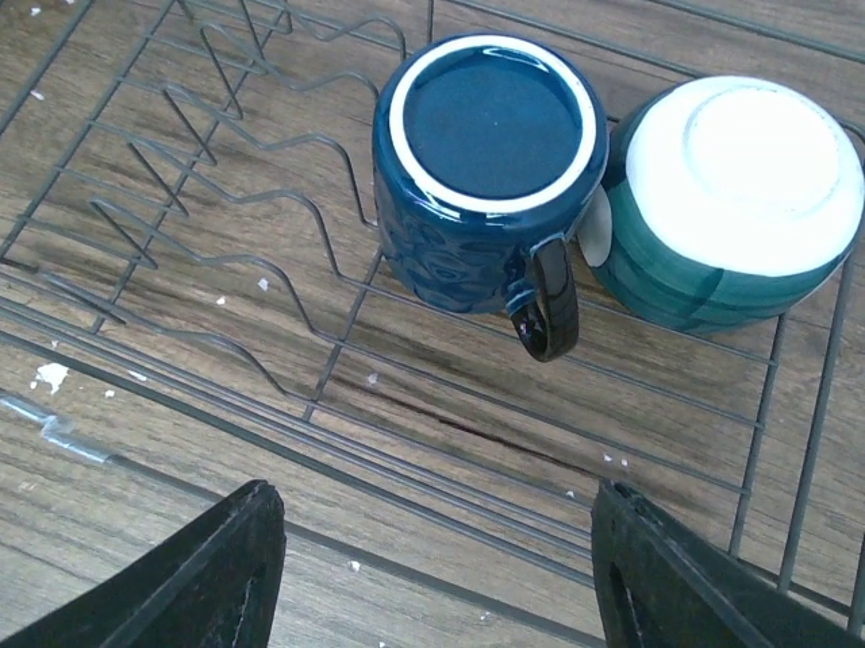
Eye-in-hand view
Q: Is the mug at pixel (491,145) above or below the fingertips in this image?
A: above
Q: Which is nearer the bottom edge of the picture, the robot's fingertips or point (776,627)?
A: point (776,627)
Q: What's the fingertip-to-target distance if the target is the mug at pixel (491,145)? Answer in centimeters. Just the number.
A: 12.8
